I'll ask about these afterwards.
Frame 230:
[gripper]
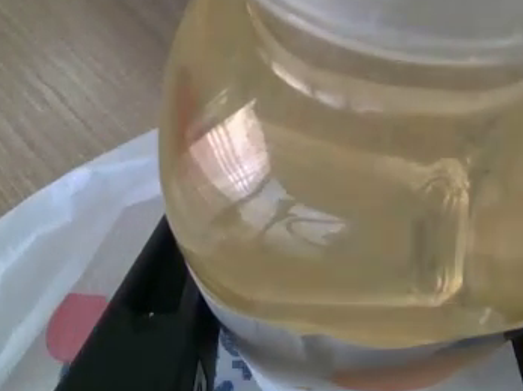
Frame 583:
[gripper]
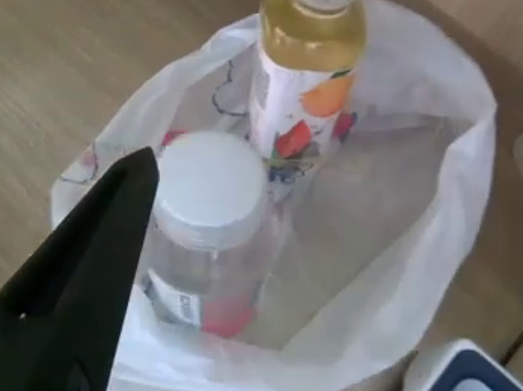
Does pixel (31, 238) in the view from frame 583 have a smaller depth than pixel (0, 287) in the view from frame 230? No.
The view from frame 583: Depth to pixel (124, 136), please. 346 millimeters.
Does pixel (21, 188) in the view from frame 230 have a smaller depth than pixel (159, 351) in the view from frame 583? Yes.
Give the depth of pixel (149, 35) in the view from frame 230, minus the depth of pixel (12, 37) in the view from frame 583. -153 millimeters.
